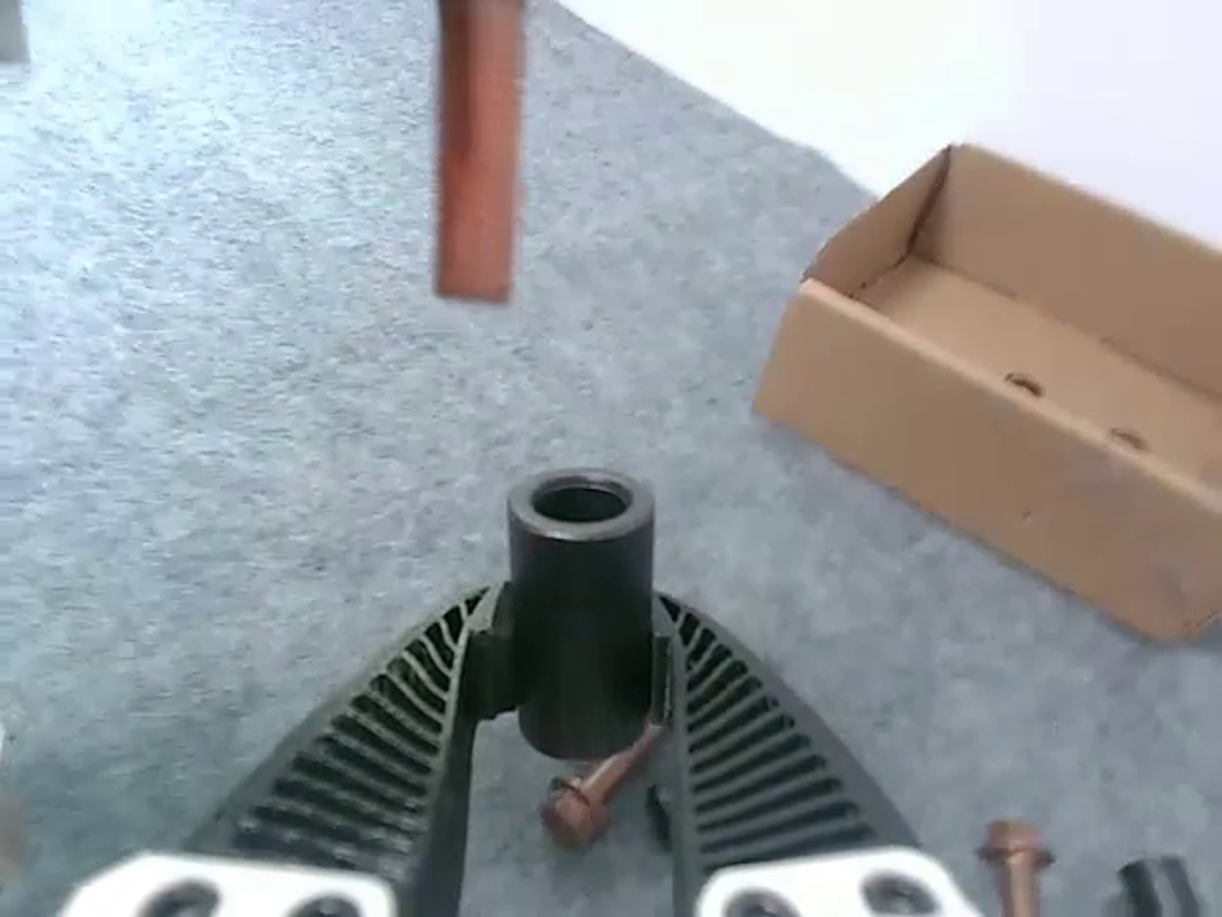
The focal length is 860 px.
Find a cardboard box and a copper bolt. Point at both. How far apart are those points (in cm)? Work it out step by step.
Cardboard box: at (999, 342), depth ≈ 44.4 cm
Copper bolt: at (1016, 854), depth ≈ 25.3 cm
Difference across the image ≈ 19.2 cm
Depth difference = 44.4 − 25.3 = 19.1 cm
Straight-line distance = √(difference across the image² + depth difference²) = √(19.2² + 19.1²) = 27.1 cm
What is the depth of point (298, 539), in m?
0.299
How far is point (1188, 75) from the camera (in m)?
0.407
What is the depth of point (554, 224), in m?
0.451
